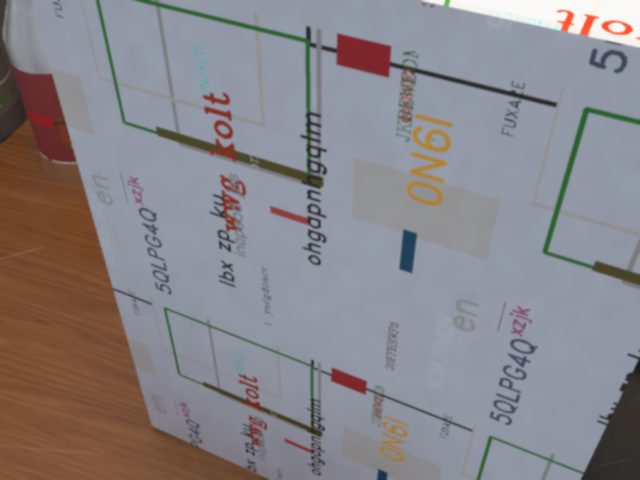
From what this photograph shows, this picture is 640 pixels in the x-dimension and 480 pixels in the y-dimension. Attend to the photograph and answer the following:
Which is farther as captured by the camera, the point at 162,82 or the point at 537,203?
the point at 162,82

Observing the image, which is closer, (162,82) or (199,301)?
(162,82)

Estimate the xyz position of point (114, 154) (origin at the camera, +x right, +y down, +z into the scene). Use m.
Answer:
(-0.056, -0.023, 0.207)

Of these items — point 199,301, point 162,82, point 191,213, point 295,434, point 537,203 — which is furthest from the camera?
point 295,434

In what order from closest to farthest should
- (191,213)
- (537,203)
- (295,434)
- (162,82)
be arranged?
(537,203), (162,82), (191,213), (295,434)

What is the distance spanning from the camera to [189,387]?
10.85 inches

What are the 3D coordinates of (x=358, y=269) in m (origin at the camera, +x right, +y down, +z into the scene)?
(0.010, 0.008, 0.192)

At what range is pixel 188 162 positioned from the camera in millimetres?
195

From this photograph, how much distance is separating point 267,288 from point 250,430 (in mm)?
84

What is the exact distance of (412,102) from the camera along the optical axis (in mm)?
152

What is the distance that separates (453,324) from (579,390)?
0.03 metres

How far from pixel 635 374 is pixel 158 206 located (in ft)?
0.76

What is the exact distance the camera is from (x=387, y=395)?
0.22 metres

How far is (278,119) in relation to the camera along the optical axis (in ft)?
0.56

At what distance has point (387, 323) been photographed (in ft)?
0.66

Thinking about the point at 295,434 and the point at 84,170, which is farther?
the point at 295,434

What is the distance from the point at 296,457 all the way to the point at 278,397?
3.5cm

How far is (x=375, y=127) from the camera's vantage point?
6.31 inches

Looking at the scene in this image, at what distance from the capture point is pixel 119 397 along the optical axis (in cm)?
32.4

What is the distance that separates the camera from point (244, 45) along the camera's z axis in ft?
0.53

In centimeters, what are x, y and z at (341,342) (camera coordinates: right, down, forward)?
(0.6, 2.9, 21.6)

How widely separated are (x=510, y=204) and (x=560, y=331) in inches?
1.45
